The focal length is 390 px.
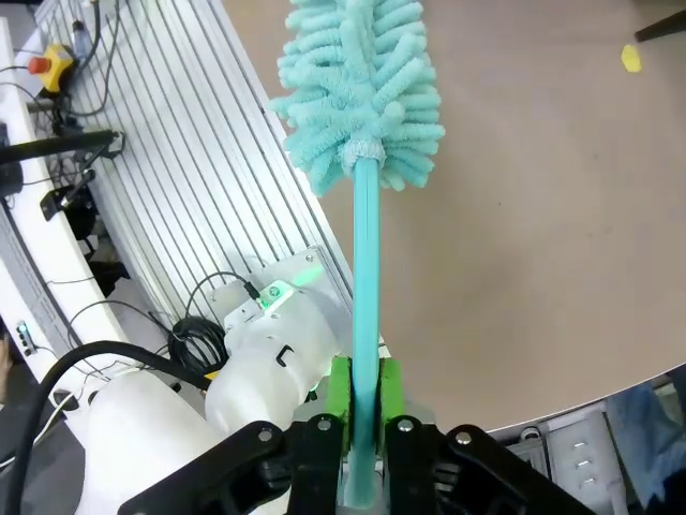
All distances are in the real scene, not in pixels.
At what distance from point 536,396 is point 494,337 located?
9.9 centimetres

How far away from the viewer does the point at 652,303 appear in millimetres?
315

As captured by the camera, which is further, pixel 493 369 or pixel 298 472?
pixel 493 369

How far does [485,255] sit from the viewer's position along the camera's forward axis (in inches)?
14.72

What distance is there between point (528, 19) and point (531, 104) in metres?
0.083

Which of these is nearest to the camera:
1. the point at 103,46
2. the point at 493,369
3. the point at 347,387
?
the point at 347,387

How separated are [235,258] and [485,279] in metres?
0.427

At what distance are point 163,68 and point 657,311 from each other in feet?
2.537

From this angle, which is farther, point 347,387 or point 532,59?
point 532,59

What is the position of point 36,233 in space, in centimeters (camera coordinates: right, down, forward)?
(-65.8, -7.6, 69.7)

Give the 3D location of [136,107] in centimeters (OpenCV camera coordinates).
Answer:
(-34.9, -28.3, 59.9)

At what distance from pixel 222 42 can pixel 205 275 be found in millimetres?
403

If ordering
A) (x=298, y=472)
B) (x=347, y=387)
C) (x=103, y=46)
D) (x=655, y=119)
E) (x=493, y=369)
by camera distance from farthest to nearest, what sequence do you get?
(x=103, y=46) > (x=493, y=369) > (x=655, y=119) > (x=347, y=387) > (x=298, y=472)

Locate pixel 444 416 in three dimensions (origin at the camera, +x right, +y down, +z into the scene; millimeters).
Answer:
(142, 190, 461)

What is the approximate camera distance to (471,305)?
15.69 inches

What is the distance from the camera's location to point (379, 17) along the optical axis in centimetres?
15.1

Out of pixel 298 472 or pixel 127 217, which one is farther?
pixel 127 217

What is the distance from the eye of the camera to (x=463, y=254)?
0.383 metres

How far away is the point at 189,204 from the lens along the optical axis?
64.0cm

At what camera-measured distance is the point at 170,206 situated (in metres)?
0.652

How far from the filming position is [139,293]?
713 millimetres

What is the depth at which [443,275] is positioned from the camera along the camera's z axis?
39.8 cm

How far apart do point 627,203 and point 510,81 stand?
0.162 metres
